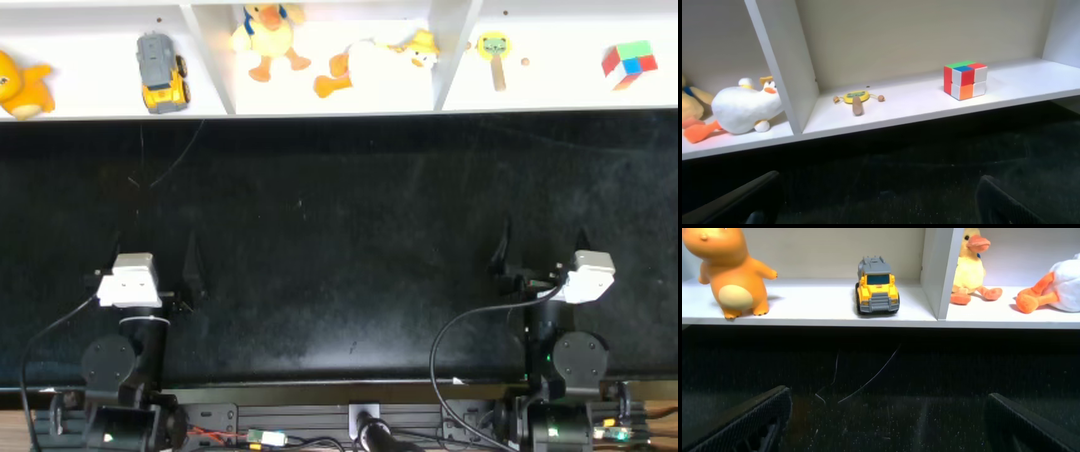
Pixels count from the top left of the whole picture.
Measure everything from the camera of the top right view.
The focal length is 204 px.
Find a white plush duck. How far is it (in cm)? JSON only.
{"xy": [743, 107], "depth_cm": 31.2}
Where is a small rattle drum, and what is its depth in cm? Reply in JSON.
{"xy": [856, 99], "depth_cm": 36.7}
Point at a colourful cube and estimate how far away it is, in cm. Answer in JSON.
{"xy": [965, 79], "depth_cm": 32.4}
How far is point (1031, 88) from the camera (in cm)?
35.4
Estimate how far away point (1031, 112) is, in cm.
41.4
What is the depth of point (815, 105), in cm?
40.0
